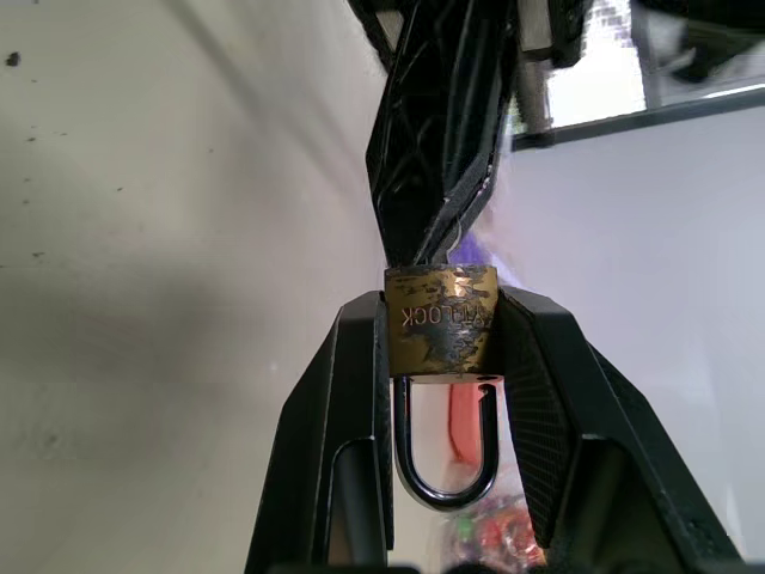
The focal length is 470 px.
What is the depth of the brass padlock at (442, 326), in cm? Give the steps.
True size ≈ 2.1 cm
Opposite edges: (440, 266), (444, 374)
Size in the image = sqrt((444 - 440)^2 + (374 - 266)^2) = 108 px
Depth = focal length * true size / size in the image = 470 * 2.1 / 108 = 9.1 cm
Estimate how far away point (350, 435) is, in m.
0.06
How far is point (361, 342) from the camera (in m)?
0.08
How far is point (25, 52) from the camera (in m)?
0.13
